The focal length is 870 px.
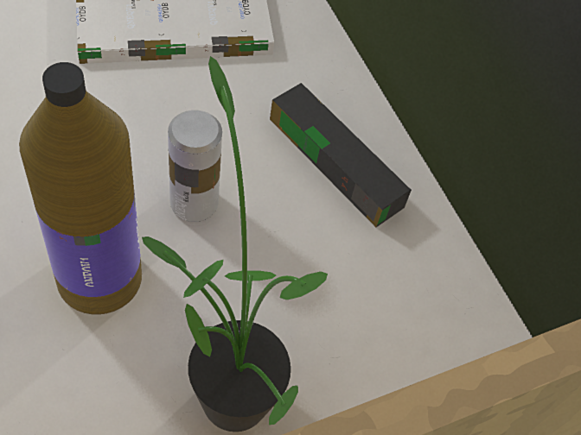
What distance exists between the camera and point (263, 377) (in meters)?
0.71

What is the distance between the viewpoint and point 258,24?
107.5cm

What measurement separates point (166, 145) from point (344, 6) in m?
0.53

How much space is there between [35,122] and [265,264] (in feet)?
1.09

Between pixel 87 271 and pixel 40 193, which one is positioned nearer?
pixel 40 193

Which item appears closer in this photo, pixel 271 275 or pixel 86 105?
pixel 86 105

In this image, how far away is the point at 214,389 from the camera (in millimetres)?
756

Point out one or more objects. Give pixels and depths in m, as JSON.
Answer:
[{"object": "can", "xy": [194, 165], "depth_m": 0.846}, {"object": "box", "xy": [339, 154], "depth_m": 0.961}, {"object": "bottle", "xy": [83, 193], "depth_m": 0.686}]

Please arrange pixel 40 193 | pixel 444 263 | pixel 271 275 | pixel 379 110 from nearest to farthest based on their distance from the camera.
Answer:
pixel 40 193 < pixel 271 275 < pixel 444 263 < pixel 379 110

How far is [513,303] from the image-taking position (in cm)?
117.5

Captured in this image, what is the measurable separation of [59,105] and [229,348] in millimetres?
272

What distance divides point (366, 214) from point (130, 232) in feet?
0.94

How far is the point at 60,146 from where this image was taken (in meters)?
0.66

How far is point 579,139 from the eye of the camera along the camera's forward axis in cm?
94.3

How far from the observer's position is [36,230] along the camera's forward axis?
916 mm

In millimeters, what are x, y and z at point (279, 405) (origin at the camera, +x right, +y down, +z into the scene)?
(-9, 149, 688)

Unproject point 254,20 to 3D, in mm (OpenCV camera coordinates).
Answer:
(-45, -246, 1079)

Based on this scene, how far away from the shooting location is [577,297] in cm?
103.3
